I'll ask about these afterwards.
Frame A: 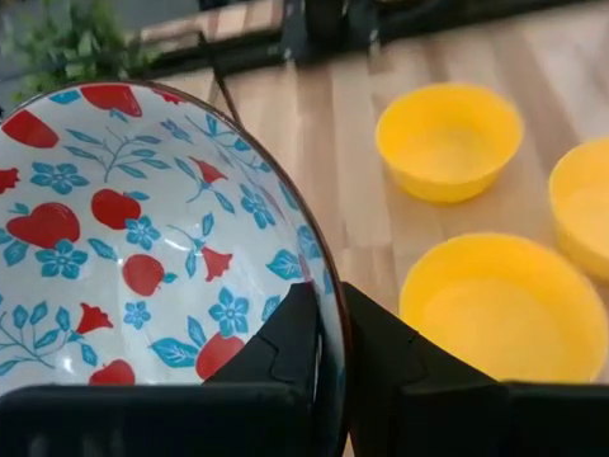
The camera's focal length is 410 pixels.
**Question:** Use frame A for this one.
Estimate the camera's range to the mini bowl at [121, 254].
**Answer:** 15.2 cm.

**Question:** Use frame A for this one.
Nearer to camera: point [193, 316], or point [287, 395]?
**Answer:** Point [287, 395].

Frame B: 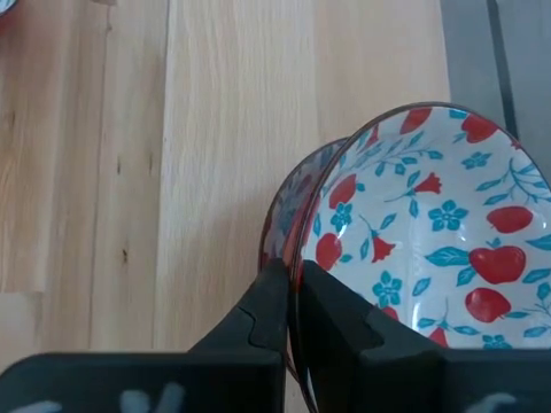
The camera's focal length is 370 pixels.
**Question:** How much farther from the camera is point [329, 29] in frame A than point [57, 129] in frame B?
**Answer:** 20.7 cm.

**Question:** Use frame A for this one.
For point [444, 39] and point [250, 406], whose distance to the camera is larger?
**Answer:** Point [444, 39].

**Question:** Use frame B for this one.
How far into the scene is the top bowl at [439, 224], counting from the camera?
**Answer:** 17.0 cm.

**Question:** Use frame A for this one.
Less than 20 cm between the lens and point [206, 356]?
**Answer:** Yes.

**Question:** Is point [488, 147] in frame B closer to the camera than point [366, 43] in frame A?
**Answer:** Yes.

